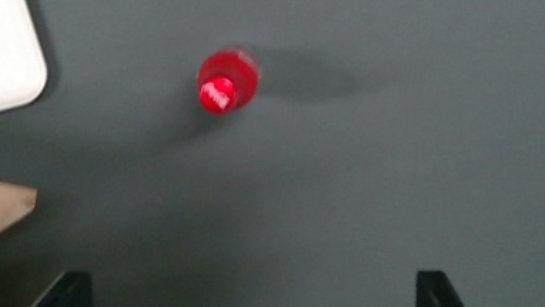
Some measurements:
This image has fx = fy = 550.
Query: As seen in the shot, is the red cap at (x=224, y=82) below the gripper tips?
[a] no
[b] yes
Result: a
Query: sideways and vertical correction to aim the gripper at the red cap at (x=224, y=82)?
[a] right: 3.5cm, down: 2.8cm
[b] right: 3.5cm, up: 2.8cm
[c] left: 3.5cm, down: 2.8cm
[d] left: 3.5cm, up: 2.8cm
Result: d
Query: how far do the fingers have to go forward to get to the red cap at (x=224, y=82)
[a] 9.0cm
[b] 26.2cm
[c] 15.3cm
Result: b
